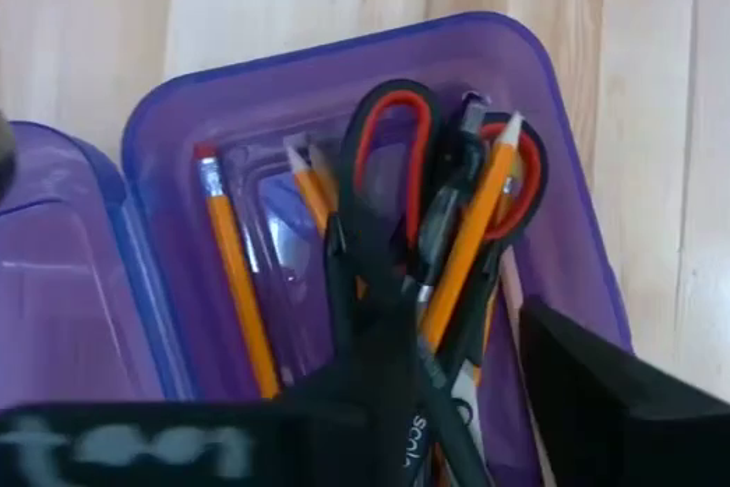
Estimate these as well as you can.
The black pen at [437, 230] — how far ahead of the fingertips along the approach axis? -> 3.9 centimetres
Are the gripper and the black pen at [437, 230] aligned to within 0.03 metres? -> Yes
